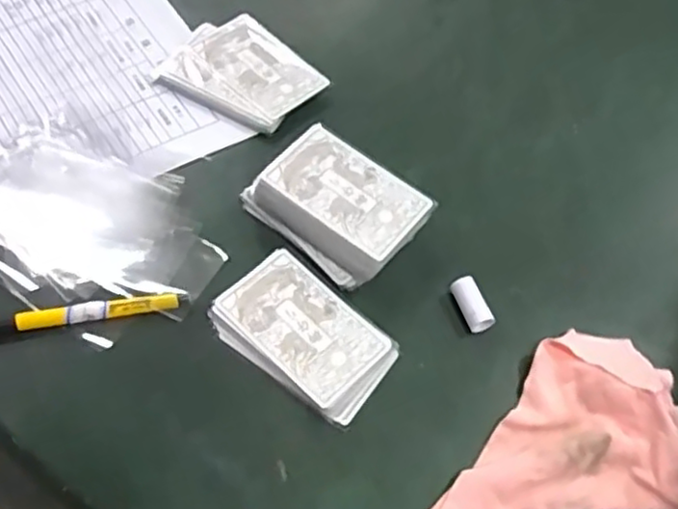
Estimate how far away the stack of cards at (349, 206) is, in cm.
40.2
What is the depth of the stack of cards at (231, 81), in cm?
46.0
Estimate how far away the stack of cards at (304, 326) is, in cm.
37.6
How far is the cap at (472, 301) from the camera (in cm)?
39.1
